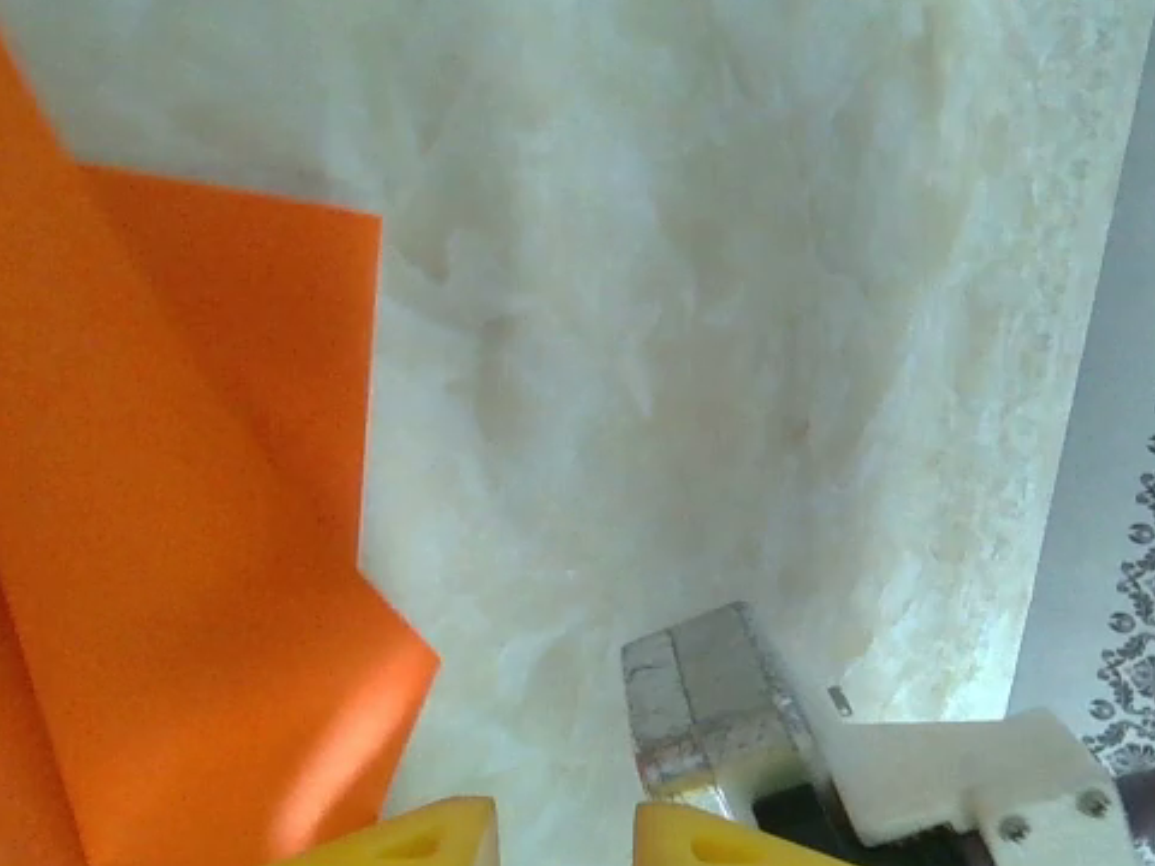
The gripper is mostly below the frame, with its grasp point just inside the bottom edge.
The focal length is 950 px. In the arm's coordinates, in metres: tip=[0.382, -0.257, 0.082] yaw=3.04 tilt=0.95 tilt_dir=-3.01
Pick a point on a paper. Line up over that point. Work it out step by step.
Paper: at (119, 544)
Going straight down, the gripper lands at: (202, 676)
Gap right in the picture ≈ -0.009 m
Gap up in the picture ≈ 0.021 m
Picture right, in the arm's axes = (cos(yaw), sin(yaw)) = (cos(3.04), sin(3.04)) = (-0.995, 0.101)
Picture up, in the arm's axes = (-sin(yaw), cos(yaw)) = (-0.101, -0.995)
Move = gap right * picture right + gap up * picture up = -0.009 * (-0.995, 0.101) + 0.021 * (-0.101, -0.995) = (0.007, -0.022) m
Goal = tip + move = (0.382, -0.257) + (0.007, -0.022) = (0.389, -0.279) m
Length of the move = sqrt(0.007^2 + (-0.022)^2) = 0.023 m
Lined up before the move (within 0.02 m)? 0.023 >= 0.02, so no
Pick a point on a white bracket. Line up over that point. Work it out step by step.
White bracket: at (982, 787)
Going straight down, the gripper lands at: (202, 676)
Gap right in the picture ≈ 0.042 m
Gap up in the picture ≈ -0.004 m
Picture right, in the arm's axes = (cos(yaw), sin(yaw)) = (cos(3.04), sin(3.04)) = (-0.995, 0.101)
Picture up, in the arm's axes = (-sin(yaw), cos(yaw)) = (-0.101, -0.995)
Move = gap right * picture right + gap up * picture up = 0.042 * (-0.995, 0.101) + (-0.004) * (-0.101, -0.995) = (-0.041, 0.008) m
Goal = tip + move = (0.382, -0.257) + (-0.041, 0.008) = (0.341, -0.249) m
Length of the move = sqrt((-0.041)^2 + 0.008^2) = 0.042 m
Lined up before the move (within 0.02 m)? 0.042 >= 0.02, so no
